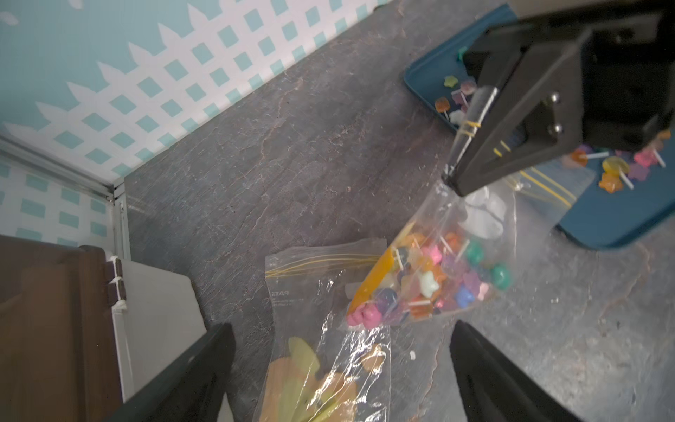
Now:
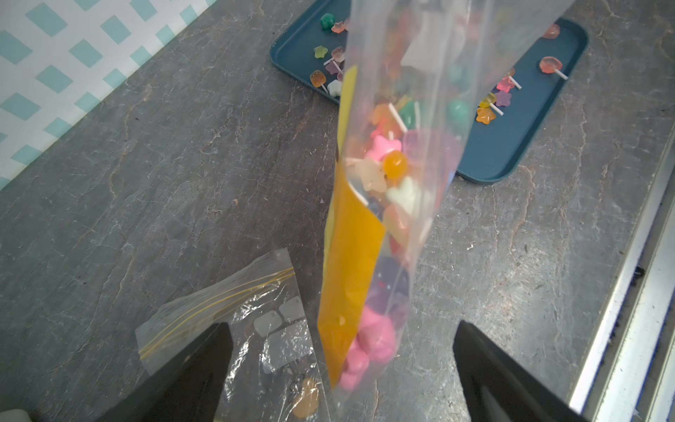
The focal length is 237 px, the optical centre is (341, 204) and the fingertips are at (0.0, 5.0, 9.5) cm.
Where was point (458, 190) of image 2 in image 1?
[557, 245]
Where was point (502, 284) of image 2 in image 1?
[580, 346]
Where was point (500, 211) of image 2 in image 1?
[598, 280]
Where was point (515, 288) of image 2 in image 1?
[593, 355]
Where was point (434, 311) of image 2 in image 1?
[501, 340]
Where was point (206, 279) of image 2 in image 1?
[316, 239]
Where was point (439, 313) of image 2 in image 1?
[505, 344]
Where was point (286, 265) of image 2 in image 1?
[379, 252]
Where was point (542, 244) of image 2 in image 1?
[639, 328]
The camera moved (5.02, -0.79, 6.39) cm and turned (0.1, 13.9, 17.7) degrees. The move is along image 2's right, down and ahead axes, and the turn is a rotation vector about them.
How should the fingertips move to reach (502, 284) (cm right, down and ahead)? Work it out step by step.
Match in image 1: (580, 346)
Lens distortion: small, but non-square pixels can throw off triangulation
Estimated depth ≈ 22.9 cm
Right of the camera ≈ 15.6 cm
Down from the camera ≈ 7.2 cm
From the fingertips = (right, down, depth) - fingertips = (15.6, 7.2, 22.9) - (0.0, 5.0, 9.5) = (15.6, 2.2, 13.4) cm
Would the fingertips close on that exact spot? no
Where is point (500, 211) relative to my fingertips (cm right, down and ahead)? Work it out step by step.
Match in image 1: (598, 280)
Lens distortion: small
Corrected for the turn = (598, 280) rotated by (-0.1, -13.9, -17.7) degrees = (506, 207)
Shift in x = 506 - 500 = 6 px, too small to triangulate
Estimated depth ≈ 25.3 cm
Right of the camera = (x - centre x) * depth / focal length = (500 - 341) * 25.3 / 237 = 17.0 cm
Down from the camera = (y - centre y) * depth / focal length = (211 - 204) * 25.3 / 237 = 0.7 cm
From the fingertips = (right, down, depth) - fingertips = (17.0, 0.7, 25.3) - (0.0, 5.0, 9.5) = (17.0, -4.3, 15.8) cm
Would the fingertips close on that exact spot? no
